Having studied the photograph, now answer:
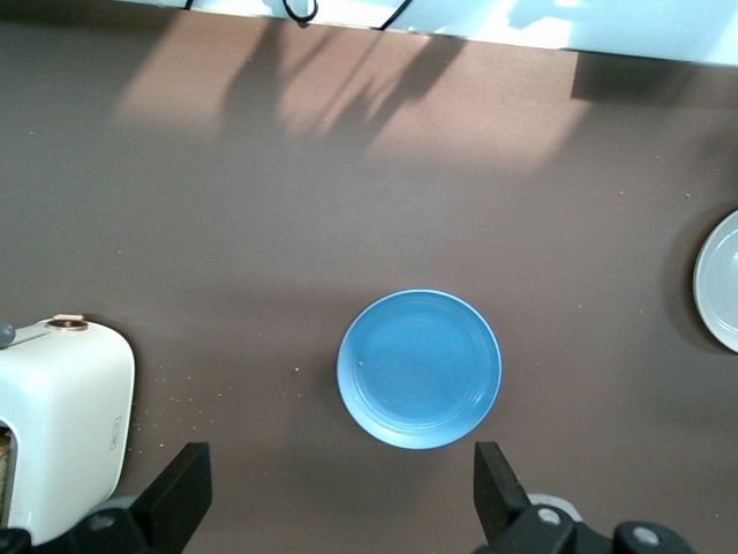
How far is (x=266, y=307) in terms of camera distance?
1.813ft

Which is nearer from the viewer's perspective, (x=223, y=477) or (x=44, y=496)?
(x=44, y=496)

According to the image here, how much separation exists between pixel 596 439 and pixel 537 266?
0.243 metres

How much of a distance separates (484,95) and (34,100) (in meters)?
0.534

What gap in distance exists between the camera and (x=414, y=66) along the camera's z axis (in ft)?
1.742

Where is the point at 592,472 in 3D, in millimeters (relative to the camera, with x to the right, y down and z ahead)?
(289, 251, 585)

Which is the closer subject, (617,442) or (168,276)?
(168,276)

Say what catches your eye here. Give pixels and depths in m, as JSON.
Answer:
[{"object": "blue plate", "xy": [419, 368], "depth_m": 0.558}]

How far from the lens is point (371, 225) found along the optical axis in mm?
547

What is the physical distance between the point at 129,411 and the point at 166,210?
25.0 cm

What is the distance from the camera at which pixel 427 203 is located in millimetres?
546

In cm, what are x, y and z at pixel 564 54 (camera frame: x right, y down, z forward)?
(23.1, -27.4, 53.5)

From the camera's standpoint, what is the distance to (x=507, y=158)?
544mm

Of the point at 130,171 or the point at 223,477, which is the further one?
the point at 223,477

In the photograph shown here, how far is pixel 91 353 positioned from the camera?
0.472m

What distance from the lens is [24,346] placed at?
0.426 m

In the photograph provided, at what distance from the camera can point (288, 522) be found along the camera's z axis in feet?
1.902

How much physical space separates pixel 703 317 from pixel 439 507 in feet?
1.348
